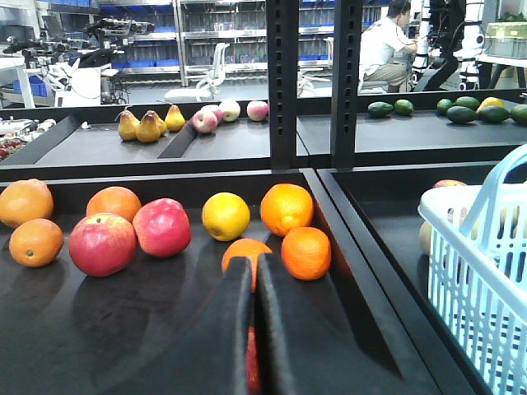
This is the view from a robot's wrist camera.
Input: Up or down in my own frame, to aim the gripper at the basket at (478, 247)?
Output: Down.
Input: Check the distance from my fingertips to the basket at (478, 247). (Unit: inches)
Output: Roughly 12.9in.
